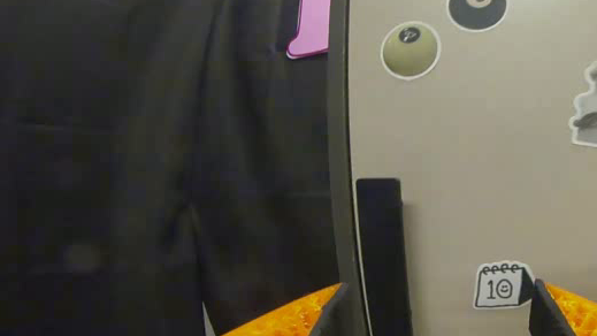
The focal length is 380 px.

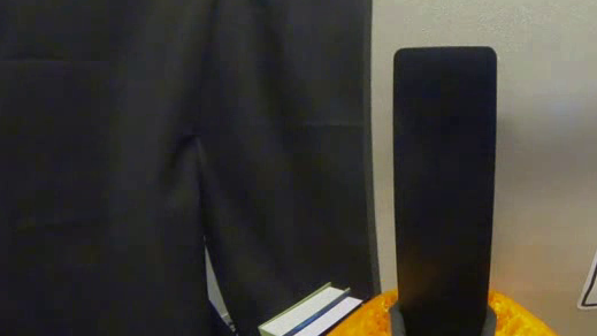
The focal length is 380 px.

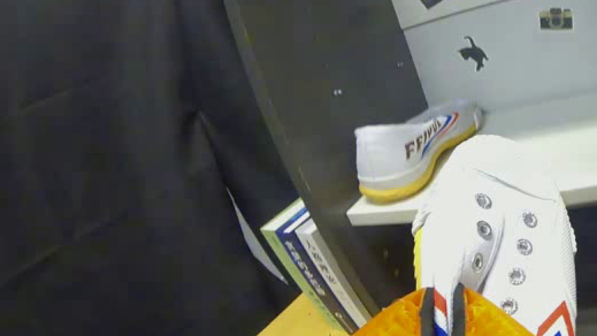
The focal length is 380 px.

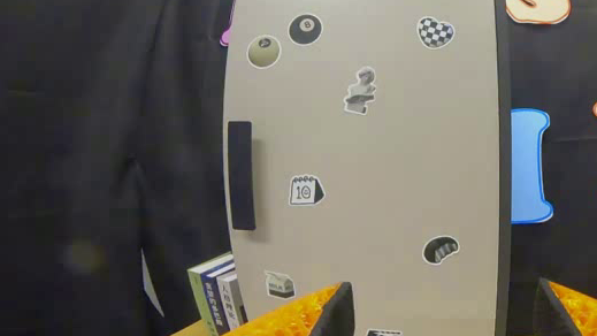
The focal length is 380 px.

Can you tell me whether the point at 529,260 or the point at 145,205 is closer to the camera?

The point at 529,260

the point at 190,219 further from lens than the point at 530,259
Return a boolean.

True

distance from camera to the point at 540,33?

724 mm

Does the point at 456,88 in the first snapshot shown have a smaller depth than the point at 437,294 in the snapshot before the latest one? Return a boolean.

False

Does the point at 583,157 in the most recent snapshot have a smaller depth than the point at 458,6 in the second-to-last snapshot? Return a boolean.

False

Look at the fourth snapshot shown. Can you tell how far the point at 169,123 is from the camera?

1208 mm

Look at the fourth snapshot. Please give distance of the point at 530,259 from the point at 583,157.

322 mm

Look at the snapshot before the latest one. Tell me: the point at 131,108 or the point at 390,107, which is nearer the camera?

The point at 390,107

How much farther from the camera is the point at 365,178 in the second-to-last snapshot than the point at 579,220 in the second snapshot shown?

178 mm

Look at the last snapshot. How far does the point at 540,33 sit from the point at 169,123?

1141 mm

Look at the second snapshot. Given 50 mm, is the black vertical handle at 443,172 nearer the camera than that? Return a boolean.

False

